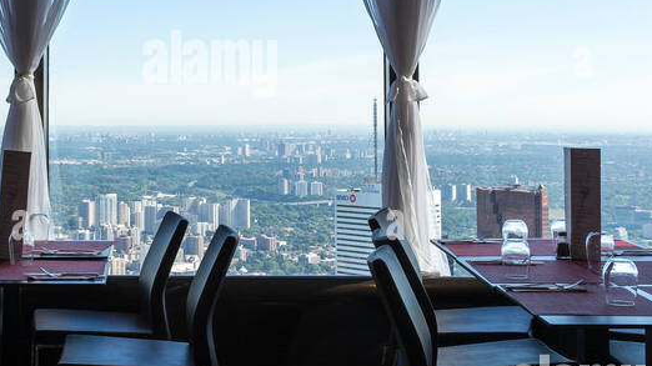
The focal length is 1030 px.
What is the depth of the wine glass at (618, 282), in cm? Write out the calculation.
Edge pixels: (621, 258), (621, 306)
Actual size: about 16.4 cm
Apparent size = 306 - 258 = 48 px
Depth = focal length * actual size / apparent size = 1030 * 16.4 / 48 = 351.9 cm
